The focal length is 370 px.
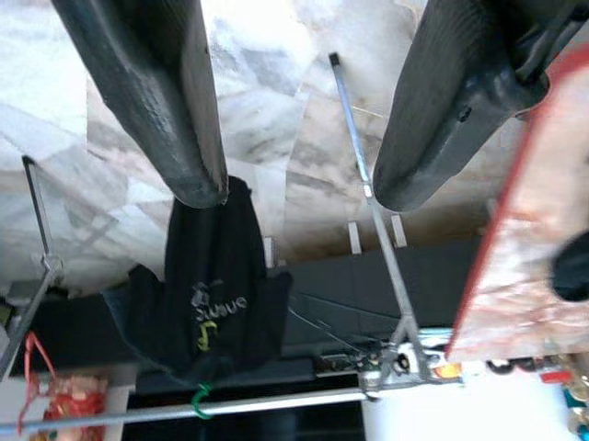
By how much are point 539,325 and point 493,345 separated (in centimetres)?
14.0

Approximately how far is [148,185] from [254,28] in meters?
0.71

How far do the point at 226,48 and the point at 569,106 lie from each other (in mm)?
835

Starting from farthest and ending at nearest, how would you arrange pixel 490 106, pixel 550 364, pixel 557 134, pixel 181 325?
pixel 550 364, pixel 181 325, pixel 557 134, pixel 490 106

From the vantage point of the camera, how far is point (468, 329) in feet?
2.07

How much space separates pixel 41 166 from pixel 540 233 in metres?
1.42

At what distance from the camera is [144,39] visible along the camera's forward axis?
55 millimetres

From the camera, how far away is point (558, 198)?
0.33m

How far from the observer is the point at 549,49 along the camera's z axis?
0.06m

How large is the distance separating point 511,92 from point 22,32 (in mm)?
1133

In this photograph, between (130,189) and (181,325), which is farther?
(130,189)

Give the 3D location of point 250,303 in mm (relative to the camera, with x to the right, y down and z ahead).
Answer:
(-108, 183, 893)

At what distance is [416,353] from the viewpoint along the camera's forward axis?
65.4cm

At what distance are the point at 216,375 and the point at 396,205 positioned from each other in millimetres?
771

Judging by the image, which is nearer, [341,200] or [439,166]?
[439,166]

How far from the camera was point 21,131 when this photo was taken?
110.1cm

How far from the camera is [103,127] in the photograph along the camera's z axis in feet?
3.60

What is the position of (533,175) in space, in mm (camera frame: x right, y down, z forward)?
(200, -44, 306)

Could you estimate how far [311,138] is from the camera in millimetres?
1182

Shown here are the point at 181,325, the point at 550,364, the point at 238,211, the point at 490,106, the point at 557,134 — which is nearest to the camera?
the point at 490,106

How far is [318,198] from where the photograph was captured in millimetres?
1468

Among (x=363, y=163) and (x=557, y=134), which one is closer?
(x=557, y=134)

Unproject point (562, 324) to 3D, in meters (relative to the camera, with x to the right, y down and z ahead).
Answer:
(0.456, 0.164, 0.621)
